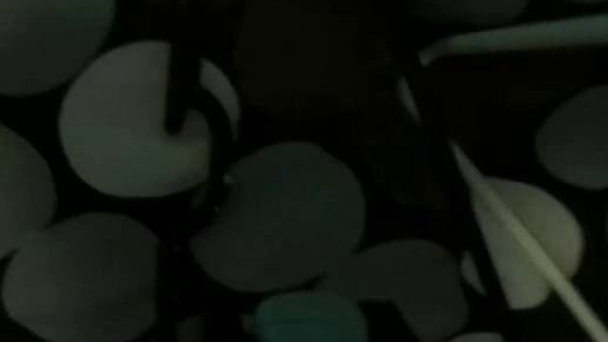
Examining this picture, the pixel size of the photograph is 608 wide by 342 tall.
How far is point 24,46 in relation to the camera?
0.27m

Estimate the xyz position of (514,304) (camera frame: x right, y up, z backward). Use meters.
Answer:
(0.069, -0.046, -0.307)

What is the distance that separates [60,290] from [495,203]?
145 millimetres

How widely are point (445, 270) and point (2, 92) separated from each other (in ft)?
0.52

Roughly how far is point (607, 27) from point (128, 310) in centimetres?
16.8

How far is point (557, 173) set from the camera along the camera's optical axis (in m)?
0.30

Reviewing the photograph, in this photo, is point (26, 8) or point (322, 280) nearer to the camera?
point (26, 8)

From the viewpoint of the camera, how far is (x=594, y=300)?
1.020 ft

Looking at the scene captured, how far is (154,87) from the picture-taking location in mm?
273

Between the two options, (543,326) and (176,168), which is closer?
(176,168)

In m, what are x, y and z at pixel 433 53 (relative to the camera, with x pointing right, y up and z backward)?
(0.039, 0.036, -0.291)

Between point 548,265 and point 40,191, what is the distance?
6.63 inches

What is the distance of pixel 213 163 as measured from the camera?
278mm

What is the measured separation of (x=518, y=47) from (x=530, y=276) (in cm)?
7.5

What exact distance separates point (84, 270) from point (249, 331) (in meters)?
0.14

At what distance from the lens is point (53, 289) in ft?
0.91

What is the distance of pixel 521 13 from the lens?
29.0 centimetres

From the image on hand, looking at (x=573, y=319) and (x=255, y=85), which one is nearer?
(x=255, y=85)

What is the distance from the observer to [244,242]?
28.8 cm

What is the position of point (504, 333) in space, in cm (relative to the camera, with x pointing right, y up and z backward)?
(6.7, -5.6, -30.8)

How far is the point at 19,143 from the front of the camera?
0.871 feet
